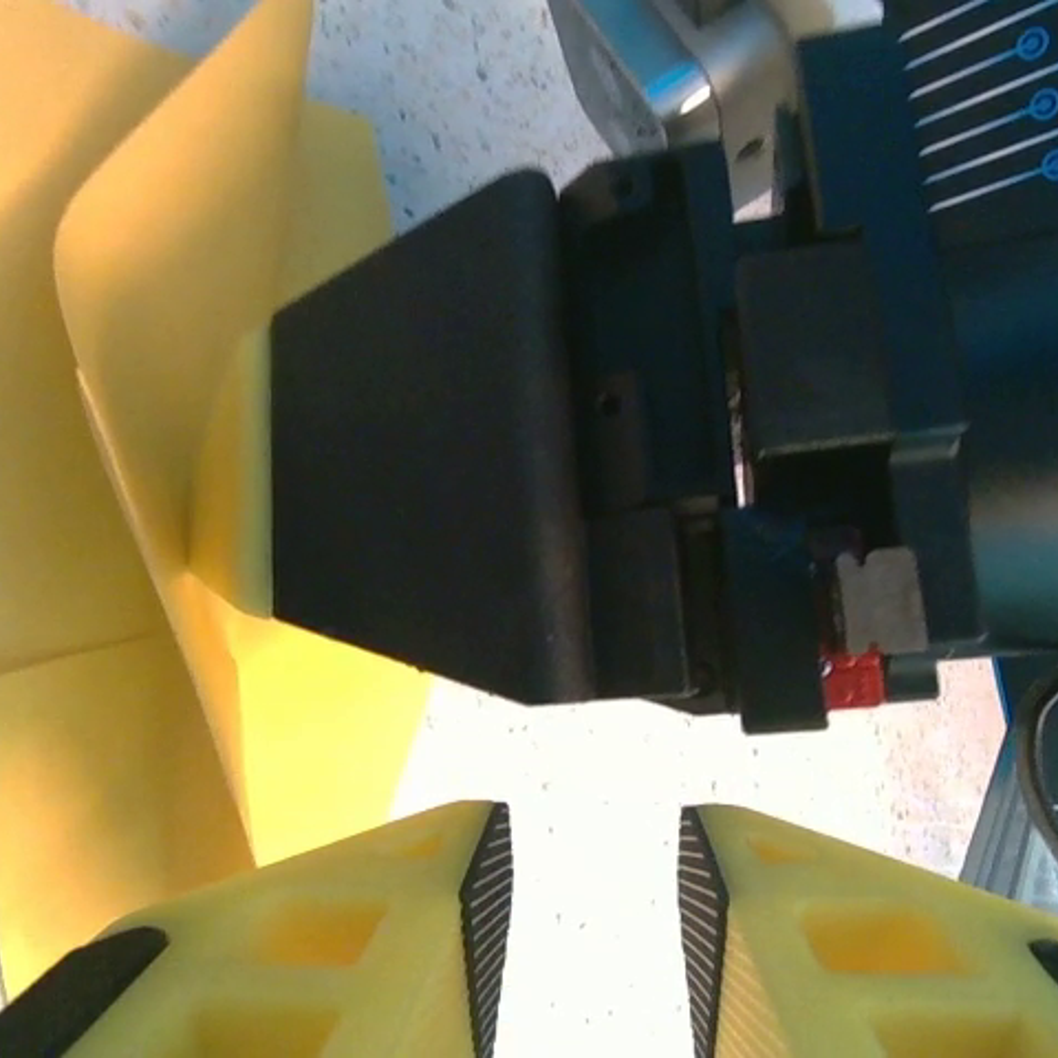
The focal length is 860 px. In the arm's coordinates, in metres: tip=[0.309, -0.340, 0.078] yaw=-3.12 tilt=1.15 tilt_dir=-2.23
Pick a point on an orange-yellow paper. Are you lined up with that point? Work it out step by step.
Orange-yellow paper: pixel (102, 214)
Where the gripper would land if lowered straight down: (238, 830)
Gap right in the picture ~ -0.038 m
Gap up in the picture ~ 0.087 m
Picture right, in the arm's axes = (cos(yaw), sin(yaw)) = (cos(-3.12), sin(-3.12)) = (-1.000, -0.022)
Picture up, in the arm's axes = (-sin(yaw), cos(yaw)) = (0.022, -1.000)
Move = gap right * picture right + gap up * picture up = -0.038 * (-1.000, -0.022) + 0.087 * (0.022, -1.000) = (0.040, -0.086) m
Target = tip + move = (0.309, -0.340) + (0.040, -0.086) = (0.349, -0.426) m
Length of the move = sqrt(0.040**2 + (-0.086)**2) = 0.095 m
Lined up (within 0.02 m)? 0.095 >= 0.02, so no
